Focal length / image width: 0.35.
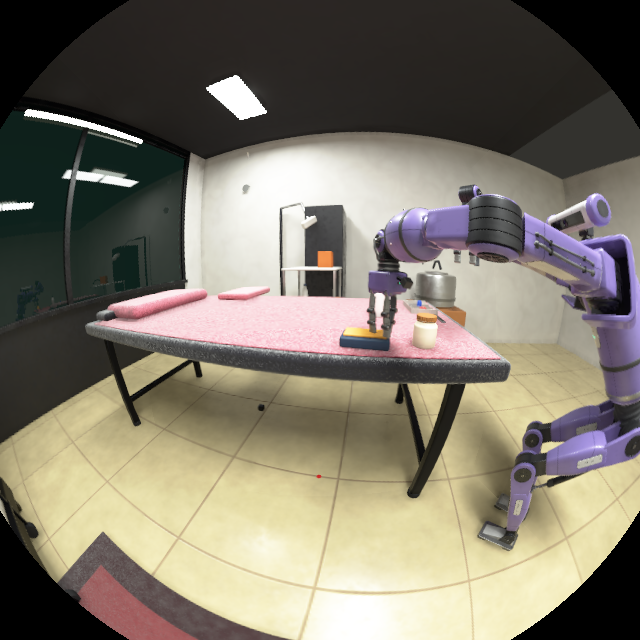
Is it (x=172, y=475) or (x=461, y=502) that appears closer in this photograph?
(x=461, y=502)

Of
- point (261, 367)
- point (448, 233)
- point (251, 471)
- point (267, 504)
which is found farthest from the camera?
point (251, 471)

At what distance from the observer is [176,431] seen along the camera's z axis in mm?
1180

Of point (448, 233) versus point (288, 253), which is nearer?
point (448, 233)

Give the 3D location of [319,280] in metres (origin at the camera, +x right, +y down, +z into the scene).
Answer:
(-0.006, -0.451, 2.534)

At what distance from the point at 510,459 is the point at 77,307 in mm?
3671

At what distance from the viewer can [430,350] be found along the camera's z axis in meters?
0.619

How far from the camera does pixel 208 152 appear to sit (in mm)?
2607

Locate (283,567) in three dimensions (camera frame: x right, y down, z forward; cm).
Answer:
(-13.9, 94.5, 46.9)

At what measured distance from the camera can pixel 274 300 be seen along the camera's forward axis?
146.8 cm

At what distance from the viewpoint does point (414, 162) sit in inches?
92.05

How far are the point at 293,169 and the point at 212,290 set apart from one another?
7.445 ft

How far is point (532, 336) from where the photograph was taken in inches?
99.50

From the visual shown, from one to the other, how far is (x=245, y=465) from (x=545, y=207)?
491.4 centimetres

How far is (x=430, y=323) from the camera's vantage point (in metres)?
0.610

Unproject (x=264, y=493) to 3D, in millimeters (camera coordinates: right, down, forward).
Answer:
(-271, 847, 844)

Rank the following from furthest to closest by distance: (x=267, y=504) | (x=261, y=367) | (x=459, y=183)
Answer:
(x=459, y=183) → (x=267, y=504) → (x=261, y=367)

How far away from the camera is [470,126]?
1618 mm

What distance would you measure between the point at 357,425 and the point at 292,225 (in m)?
2.592

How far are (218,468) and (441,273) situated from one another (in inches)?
101.04

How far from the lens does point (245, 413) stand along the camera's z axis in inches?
58.16

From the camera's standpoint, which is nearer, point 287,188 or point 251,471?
point 251,471

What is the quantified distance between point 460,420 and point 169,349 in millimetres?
1798
